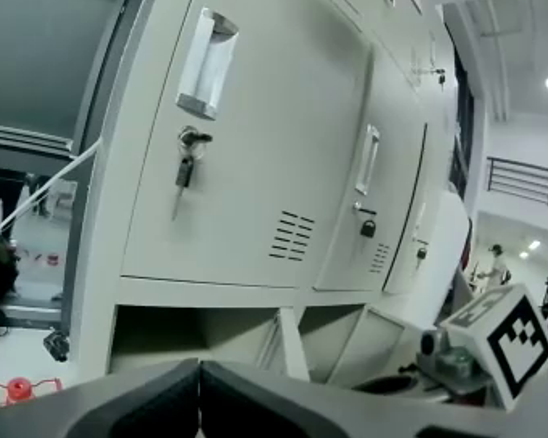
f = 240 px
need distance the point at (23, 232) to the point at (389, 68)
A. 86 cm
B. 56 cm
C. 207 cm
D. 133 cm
D. 133 cm
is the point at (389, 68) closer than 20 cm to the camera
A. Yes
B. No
B. No
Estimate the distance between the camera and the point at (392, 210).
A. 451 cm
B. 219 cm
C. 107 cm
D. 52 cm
D. 52 cm
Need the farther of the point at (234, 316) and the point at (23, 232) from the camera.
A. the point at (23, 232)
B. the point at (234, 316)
A. the point at (23, 232)
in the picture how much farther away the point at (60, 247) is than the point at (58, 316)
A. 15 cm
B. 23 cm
A. 15 cm
